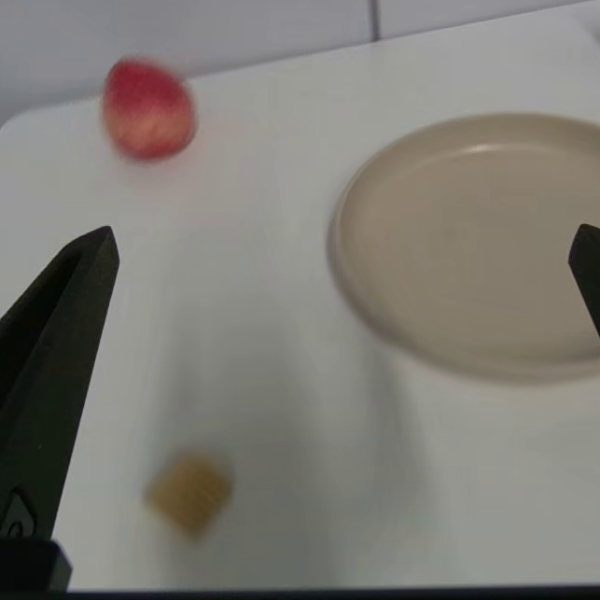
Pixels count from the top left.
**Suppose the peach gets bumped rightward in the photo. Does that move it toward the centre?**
Yes

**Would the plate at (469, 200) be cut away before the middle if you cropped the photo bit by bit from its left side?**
No

